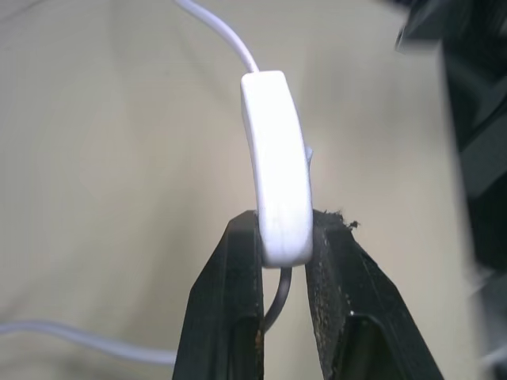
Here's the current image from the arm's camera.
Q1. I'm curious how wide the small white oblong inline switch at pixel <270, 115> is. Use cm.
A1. 1.5 cm.

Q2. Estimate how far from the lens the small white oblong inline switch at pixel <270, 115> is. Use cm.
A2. 8.7 cm.

